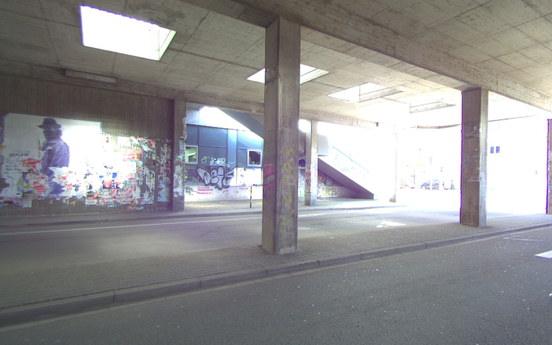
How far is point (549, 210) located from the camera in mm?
12895

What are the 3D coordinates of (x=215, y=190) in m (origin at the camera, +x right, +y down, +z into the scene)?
(-3.49, 1.00, 16.99)

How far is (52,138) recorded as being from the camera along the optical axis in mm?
10295

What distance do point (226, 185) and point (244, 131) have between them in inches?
130

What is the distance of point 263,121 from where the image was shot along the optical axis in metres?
5.51

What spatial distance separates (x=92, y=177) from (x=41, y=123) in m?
2.29

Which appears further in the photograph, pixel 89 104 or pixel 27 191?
pixel 89 104

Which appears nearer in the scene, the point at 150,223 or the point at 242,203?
the point at 150,223

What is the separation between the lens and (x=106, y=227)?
8.32 m

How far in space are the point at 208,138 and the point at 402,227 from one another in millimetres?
11751

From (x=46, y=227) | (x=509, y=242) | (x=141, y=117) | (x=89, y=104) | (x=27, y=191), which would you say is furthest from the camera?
(x=141, y=117)

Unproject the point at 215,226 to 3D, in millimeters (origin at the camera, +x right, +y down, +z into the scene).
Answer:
(-1786, 1525, 8669)

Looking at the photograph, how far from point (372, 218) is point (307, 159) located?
19.8 ft

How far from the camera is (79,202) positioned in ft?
35.1

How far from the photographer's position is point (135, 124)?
11.7 metres

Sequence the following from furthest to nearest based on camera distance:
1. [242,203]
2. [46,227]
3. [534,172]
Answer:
[534,172], [242,203], [46,227]

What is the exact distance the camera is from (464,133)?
30.3ft

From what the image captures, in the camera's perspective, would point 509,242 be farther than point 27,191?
No

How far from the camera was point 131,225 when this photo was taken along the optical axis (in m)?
8.70

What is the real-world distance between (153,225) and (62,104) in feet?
18.6

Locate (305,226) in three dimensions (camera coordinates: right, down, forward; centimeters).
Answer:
(86, 153, 875)

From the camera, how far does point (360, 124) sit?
17966mm

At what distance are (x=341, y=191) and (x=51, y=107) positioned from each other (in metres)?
17.6
